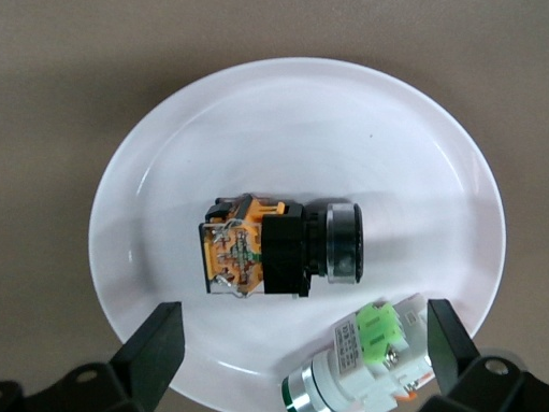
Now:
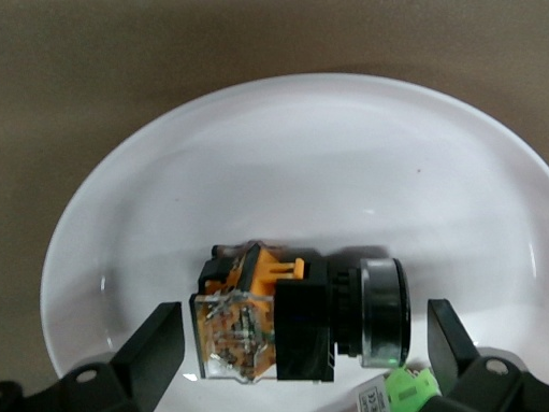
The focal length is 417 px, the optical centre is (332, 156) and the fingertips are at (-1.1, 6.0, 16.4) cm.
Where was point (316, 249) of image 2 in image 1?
[295, 199]
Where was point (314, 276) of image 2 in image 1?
[292, 212]
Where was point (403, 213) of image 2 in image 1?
[361, 170]
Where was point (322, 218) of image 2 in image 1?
[299, 174]
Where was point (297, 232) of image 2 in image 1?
[280, 186]
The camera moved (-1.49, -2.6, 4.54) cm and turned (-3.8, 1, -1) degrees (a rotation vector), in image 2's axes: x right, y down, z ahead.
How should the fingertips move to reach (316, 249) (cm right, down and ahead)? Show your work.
In image 1: (295, 199)
Lens distortion: small
With the camera's turn undone = (295, 199) rotated by (3.8, -1, 1) degrees = (287, 171)
Parallax in y = 171 - 249 = -78 px
Pixels from centre = 171 - 156 = 15 px
Depth = (focal length * move down - pixels from centre * move ahead) / parallax = (417 * (-2.6) - 15 * 4.54) / (-78) = (-1084.2 - 68.1) / (-78) = -1152.3 / (-78) = 14.8 cm
Right of the camera = (x - centre x) * depth / focal length = (316 - 332) * 14.8 / 417 = -0.6 cm
Down from the camera = (y - centre y) * depth / focal length = (249 - 156) * 14.8 / 417 = 3.3 cm
From the fingertips = (right, down, depth) - fingertips = (-0.6, 3.3, 14.8) - (-1.1, 6.0, 16.4) = (0.5, -2.7, -1.6) cm
Between the fingers? no
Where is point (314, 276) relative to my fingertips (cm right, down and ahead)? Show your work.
In image 1: (292, 212)
Lens distortion: small
With the camera's turn undone = (292, 212) rotated by (3.8, -1, 1) degrees = (284, 183)
Parallax in y = 183 - 276 = -93 px
Pixels from centre = 183 - 156 = 27 px
Depth = (focal length * move down - pixels from centre * move ahead) / parallax = (417 * (-2.6) - 27 * 4.54) / (-93) = (-1084.2 - 122.58) / (-93) = -1206.78 / (-93) = 13.0 cm
Right of the camera = (x - centre x) * depth / focal length = (314 - 332) * 13.0 / 417 = -0.6 cm
Down from the camera = (y - centre y) * depth / focal length = (276 - 156) * 13.0 / 417 = 3.7 cm
From the fingertips = (right, down, depth) - fingertips = (-0.6, 3.7, 13.0) - (-1.1, 6.0, 16.4) = (0.5, -2.3, -3.4) cm
Between the fingers? no
